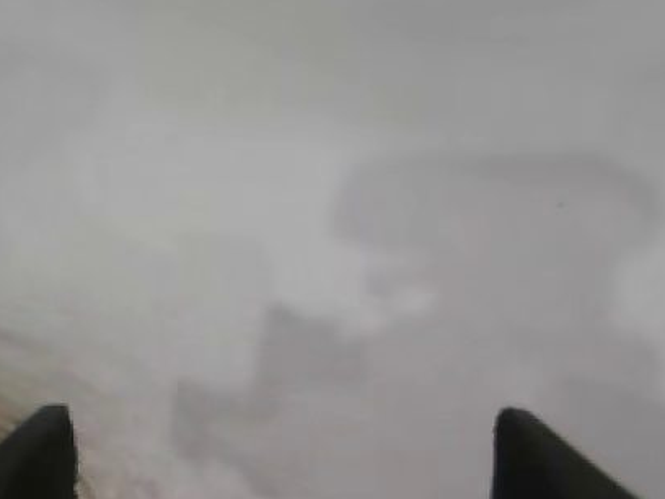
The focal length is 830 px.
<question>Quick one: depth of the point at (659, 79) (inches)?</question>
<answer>9</answer>
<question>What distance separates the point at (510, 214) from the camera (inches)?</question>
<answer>9</answer>
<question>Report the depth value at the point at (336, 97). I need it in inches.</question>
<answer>10</answer>
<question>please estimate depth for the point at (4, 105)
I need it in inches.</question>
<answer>11</answer>
